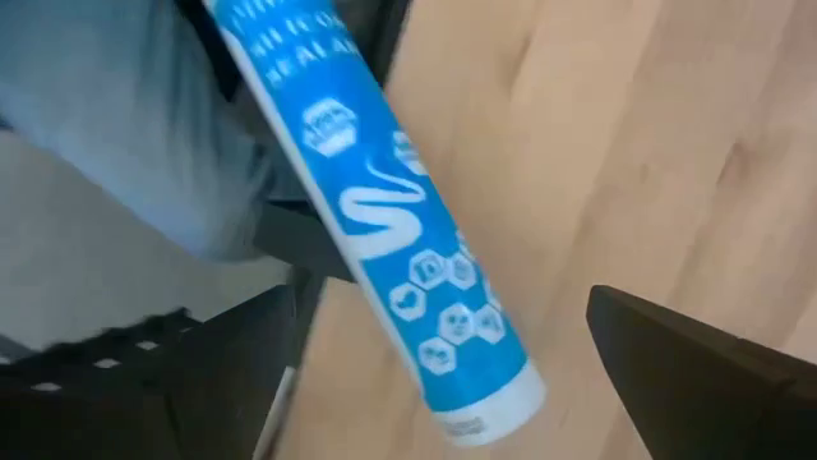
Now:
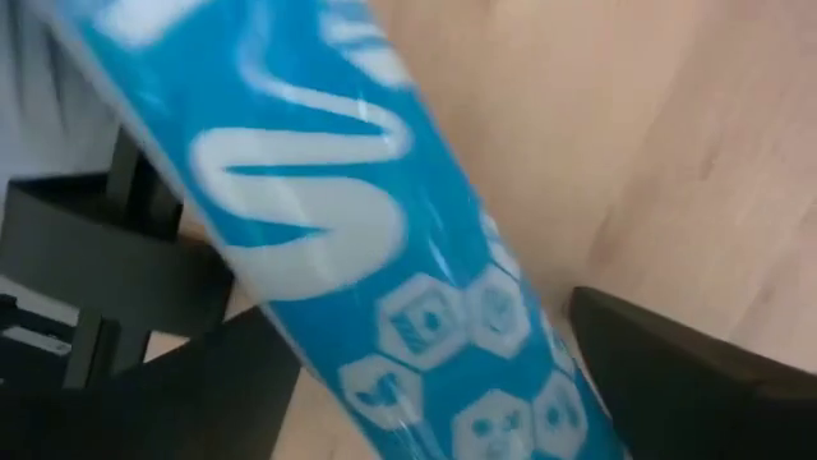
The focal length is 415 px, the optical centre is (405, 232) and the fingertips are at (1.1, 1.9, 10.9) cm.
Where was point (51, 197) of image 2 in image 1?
[288, 207]
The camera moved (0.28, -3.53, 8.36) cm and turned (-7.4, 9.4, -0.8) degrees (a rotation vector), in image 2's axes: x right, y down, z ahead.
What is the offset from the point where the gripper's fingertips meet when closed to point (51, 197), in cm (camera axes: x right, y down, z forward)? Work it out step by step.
Match in image 1: (288, 207)
Lens distortion: small
Without the rotation = (288, 207) rotated by (7.4, -9.4, 0.8) degrees = (208, 147)
Disparity in x = 208 - 51 = 157 px
Pixels from centre = 208 - 405 = -197 px
Depth = (focal length * move right - pixels from centre * move ahead) / disparity = (415 * 0.28 - (-197) * 8.36) / 157 = (116.2 - (-1646.92)) / 157 = 1763.12 / 157 = 11.2 cm
Right of the camera ~ -9.7 cm
Down from the camera ~ -1.0 cm
Offset = (right, down, depth) - fingertips = (-9.7, -1.0, 11.2) - (1.1, 1.9, 10.9) = (-10.8, -2.9, 0.3) cm
Between the fingers? no
